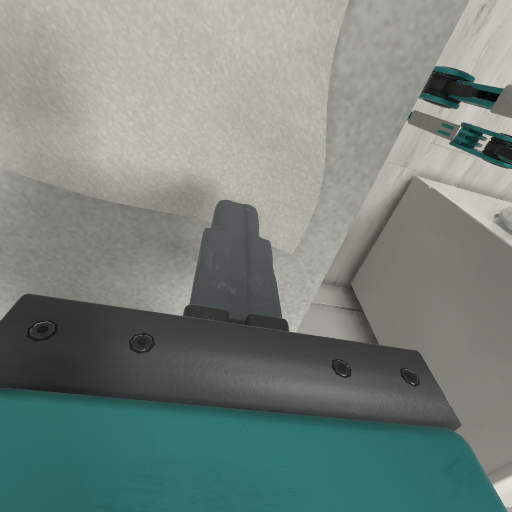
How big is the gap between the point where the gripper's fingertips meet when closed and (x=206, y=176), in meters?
0.052

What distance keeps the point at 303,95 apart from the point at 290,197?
0.061 meters

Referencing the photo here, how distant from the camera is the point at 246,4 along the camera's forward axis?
0.454 ft

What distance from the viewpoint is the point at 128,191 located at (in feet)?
0.622

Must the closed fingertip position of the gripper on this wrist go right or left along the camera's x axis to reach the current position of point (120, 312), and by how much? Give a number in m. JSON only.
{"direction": "left", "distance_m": 0.016}

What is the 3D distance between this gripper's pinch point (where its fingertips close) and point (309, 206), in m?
0.072

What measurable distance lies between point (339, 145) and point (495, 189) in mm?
1354

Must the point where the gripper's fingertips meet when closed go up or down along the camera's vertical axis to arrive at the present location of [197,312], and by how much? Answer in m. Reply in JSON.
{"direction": "down", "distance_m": 0.030}

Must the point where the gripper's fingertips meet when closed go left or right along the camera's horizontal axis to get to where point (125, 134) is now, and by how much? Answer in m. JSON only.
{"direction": "left", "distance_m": 0.063}

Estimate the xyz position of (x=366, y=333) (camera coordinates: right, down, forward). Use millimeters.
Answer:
(459, 322, 1231)

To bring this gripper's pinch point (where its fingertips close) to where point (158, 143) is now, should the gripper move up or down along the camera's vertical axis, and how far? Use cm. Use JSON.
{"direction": "up", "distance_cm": 5.1}

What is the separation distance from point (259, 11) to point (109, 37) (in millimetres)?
74

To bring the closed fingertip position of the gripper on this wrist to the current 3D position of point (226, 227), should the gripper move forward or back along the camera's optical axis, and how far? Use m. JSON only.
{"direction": "back", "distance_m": 0.031}

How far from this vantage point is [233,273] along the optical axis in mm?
100

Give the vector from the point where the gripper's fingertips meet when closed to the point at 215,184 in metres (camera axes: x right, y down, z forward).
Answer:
(-0.014, -0.031, 0.037)

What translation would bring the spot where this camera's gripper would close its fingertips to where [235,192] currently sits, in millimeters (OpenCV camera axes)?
(-1, -26, 41)

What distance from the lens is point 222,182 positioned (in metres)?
0.189

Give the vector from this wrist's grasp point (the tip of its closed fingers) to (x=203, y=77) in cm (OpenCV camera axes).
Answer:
(-1.5, -7.8, 0.3)

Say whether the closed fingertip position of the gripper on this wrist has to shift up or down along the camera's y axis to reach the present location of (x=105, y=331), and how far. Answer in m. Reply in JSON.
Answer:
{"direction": "down", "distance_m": 0.030}

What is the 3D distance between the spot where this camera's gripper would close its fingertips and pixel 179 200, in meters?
0.061
